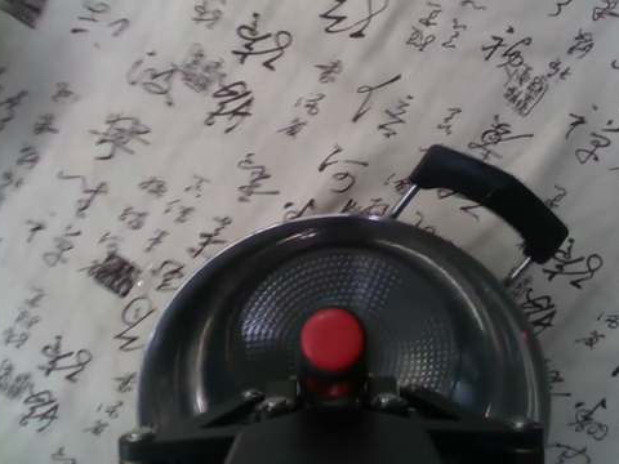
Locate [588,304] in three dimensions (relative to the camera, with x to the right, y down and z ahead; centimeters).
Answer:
(22.9, 6.0, 46.9)

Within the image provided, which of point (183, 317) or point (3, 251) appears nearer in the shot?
point (183, 317)

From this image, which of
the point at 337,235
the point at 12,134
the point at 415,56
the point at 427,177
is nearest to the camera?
the point at 427,177

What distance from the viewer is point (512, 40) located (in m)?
0.431

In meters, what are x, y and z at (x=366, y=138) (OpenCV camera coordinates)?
(0.045, -0.073, 0.450)

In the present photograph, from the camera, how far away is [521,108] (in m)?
0.440

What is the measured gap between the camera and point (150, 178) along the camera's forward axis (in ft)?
1.547

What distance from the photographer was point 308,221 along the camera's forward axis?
375 mm

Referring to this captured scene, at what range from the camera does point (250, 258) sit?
16.35 inches

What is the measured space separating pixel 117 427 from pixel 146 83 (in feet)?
0.962

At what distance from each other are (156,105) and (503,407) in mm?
352

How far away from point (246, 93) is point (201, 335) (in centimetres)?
18.9

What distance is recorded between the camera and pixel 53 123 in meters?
0.467

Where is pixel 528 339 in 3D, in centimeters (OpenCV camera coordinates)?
(15.0, 7.4, 39.4)

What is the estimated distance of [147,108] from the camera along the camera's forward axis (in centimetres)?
46.0

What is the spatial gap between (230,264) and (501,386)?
0.731 feet

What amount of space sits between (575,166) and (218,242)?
291mm

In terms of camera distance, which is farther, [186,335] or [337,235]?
[186,335]

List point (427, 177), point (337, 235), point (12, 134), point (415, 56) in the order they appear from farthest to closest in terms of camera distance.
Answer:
point (12, 134) > point (415, 56) > point (337, 235) > point (427, 177)

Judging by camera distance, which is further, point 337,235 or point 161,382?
point 161,382

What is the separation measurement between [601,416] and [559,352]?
0.070m

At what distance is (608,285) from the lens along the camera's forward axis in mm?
464

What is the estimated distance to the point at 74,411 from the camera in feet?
1.696
